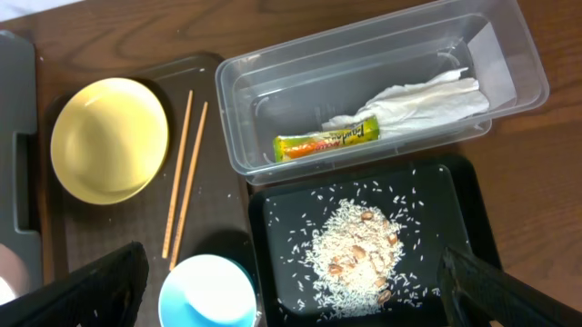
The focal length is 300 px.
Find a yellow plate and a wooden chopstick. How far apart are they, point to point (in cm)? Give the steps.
Yellow plate: pixel (110, 133), depth ≈ 44.3 cm
Wooden chopstick: pixel (203, 117), depth ≈ 42.4 cm
Gap across the image ≈ 14.8 cm
Depth gap = 44.3 - 42.4 = 1.9 cm
Distance = √(gap across the image² + depth gap²) = √(14.8² + 1.9²) = 14.9 cm
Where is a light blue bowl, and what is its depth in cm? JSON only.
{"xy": [206, 294], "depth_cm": 38.1}
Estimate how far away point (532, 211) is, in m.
0.353
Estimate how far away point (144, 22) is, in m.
0.467
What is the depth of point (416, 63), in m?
0.394
